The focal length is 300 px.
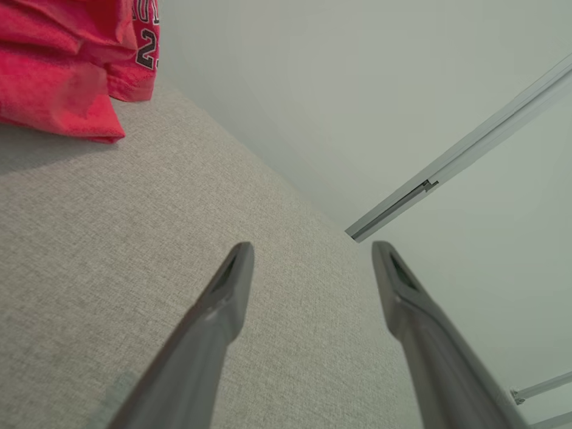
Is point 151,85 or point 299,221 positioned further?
point 299,221

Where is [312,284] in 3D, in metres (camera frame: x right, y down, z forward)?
(0.026, 0.070, 0.296)

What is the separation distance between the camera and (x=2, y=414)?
0.117m

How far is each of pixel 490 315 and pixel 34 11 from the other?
1.131m

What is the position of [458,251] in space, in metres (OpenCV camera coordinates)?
(0.477, 0.103, 0.773)

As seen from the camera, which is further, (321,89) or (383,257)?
(321,89)

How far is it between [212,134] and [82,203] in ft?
0.667

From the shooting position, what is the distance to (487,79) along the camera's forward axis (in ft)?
1.846

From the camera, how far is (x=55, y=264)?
162 mm

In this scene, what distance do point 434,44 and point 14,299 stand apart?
0.684 m

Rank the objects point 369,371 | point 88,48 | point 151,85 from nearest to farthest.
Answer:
1. point 88,48
2. point 369,371
3. point 151,85

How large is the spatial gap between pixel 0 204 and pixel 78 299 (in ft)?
0.211

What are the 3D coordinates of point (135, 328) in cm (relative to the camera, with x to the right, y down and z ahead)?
(-8.2, 6.2, 16.7)

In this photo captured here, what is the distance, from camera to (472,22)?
52.2cm

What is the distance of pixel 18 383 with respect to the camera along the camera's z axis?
0.126 meters

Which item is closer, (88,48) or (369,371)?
(88,48)

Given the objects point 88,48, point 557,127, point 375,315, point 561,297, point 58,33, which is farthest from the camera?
point 561,297

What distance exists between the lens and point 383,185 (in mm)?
713

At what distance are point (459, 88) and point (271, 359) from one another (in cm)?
63.6

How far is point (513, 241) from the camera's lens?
0.727 meters

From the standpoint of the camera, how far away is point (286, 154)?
705 mm

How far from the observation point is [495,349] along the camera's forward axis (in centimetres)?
93.3

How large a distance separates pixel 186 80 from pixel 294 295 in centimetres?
56.5
